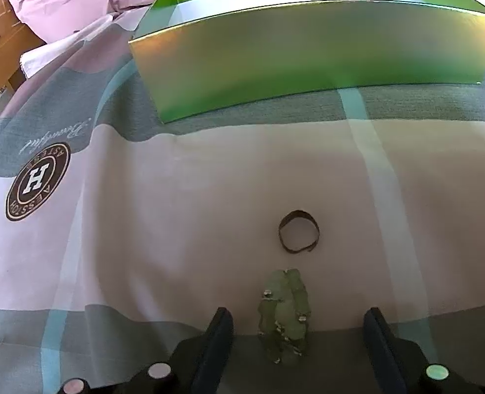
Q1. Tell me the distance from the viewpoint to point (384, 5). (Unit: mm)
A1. Close to 152 millimetres.

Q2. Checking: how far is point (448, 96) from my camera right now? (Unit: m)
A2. Close to 0.190 metres.

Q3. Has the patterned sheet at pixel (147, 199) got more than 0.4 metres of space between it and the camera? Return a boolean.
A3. False

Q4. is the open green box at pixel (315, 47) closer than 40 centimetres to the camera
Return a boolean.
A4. True

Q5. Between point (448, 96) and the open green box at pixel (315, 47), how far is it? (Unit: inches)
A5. Roughly 4.5 inches in a straight line.

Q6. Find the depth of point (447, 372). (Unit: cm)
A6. I'd say 5.8 centimetres.

